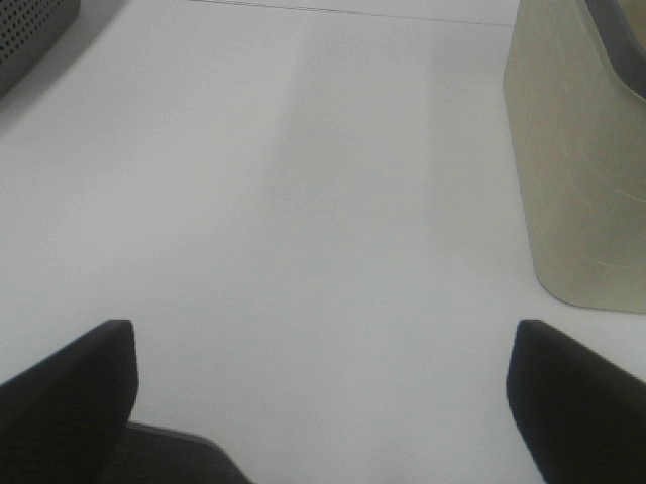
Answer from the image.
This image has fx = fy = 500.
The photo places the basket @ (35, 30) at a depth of 0.615 metres.
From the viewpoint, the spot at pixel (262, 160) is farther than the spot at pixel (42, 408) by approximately 0.431 metres.
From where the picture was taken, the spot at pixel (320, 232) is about 0.452 metres away.
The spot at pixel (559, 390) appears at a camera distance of 0.099 metres.
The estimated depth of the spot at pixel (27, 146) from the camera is 0.534 metres.
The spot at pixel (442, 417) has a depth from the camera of 0.346 metres.
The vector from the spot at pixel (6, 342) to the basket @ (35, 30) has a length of 0.408 metres.
